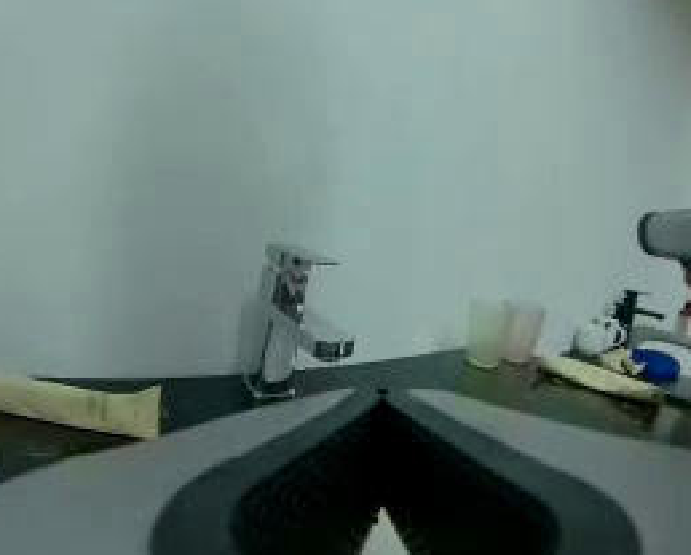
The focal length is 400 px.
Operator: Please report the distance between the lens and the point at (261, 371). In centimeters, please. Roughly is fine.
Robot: 46 centimeters.
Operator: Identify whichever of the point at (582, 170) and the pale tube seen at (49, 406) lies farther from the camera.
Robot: The point at (582, 170).
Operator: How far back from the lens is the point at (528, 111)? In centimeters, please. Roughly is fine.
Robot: 75 centimeters.
